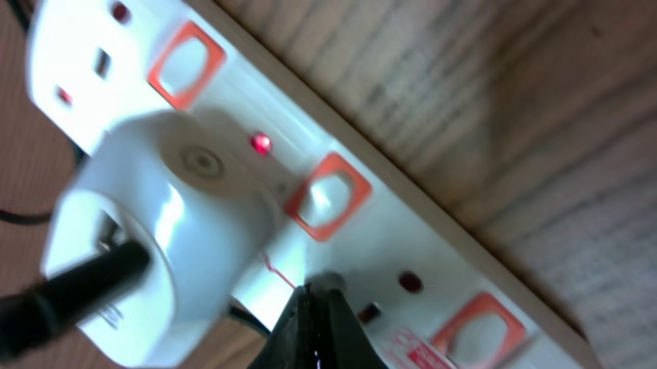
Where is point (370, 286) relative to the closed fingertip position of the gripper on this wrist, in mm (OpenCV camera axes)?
(13, -5, 2)

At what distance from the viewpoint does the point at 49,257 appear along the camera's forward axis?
0.284ft

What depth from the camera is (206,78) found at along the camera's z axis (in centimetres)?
9.3

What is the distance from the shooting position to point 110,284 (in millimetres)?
68

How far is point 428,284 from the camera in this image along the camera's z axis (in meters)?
0.092

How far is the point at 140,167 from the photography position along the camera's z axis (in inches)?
2.79

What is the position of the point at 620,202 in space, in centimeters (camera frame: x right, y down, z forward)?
(7.9, 0.5, 8.8)

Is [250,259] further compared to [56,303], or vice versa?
[250,259]

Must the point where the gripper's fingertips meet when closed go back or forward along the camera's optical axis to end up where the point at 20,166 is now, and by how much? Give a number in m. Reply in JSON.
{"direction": "forward", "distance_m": 0.078}

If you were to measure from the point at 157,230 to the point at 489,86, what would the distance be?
89mm

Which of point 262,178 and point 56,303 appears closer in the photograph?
point 56,303

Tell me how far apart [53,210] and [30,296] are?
14.9 centimetres

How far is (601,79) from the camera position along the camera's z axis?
0.080 m

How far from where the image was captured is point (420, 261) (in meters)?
0.092

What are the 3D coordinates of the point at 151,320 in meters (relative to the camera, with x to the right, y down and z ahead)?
(-0.041, 0.033, 0.078)

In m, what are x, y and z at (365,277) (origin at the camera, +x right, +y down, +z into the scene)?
(0.012, 0.027, 0.097)

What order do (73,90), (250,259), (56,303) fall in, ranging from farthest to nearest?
(73,90)
(250,259)
(56,303)

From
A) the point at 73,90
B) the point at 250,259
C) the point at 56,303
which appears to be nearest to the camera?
the point at 56,303

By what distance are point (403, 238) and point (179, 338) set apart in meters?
0.063

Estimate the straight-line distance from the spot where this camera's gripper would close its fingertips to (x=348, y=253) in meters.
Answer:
0.016

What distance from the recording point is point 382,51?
9.5cm

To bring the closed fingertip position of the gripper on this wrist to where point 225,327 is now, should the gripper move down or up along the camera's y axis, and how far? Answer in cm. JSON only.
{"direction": "down", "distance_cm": 3.6}

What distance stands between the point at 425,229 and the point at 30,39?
6.87 inches

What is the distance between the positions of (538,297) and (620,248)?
0.027 m

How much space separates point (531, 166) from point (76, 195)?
0.375 ft

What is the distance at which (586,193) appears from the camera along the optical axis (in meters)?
0.090
